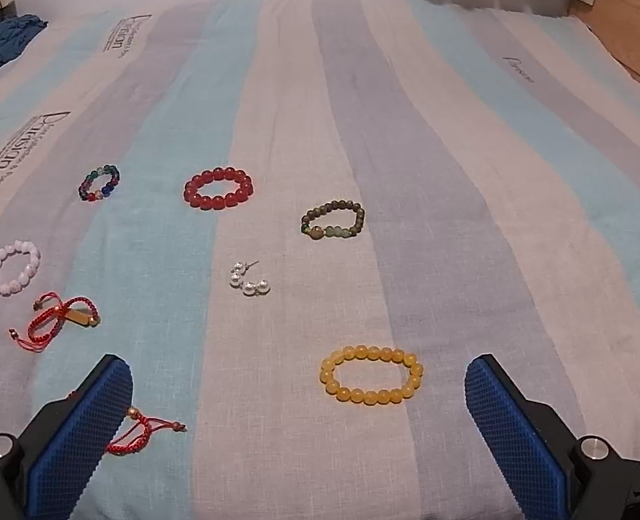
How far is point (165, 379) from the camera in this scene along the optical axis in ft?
0.931

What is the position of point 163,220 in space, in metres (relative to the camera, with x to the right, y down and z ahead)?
(-0.162, -0.041, 0.404)

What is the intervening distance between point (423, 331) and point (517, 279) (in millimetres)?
122

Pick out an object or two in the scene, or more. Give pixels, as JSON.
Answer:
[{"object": "yellow bead bracelet", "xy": [372, 373]}]

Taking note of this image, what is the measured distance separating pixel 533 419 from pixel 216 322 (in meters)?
0.277

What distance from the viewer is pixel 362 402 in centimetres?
28.1

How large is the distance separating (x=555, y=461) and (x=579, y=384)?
288 millimetres

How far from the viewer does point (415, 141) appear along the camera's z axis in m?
0.541

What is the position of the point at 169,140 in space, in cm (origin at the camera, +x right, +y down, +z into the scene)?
(-21.0, -16.6, 52.9)

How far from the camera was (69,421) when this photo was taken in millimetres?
73

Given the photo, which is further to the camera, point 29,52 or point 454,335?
point 29,52

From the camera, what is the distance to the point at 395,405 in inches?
11.02

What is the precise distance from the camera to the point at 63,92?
695 mm

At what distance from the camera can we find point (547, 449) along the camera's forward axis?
0.070 meters

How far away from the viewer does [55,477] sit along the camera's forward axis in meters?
0.061

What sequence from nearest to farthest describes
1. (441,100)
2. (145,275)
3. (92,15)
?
1. (145,275)
2. (441,100)
3. (92,15)

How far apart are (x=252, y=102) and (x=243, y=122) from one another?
0.074m

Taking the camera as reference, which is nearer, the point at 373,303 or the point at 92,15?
the point at 373,303
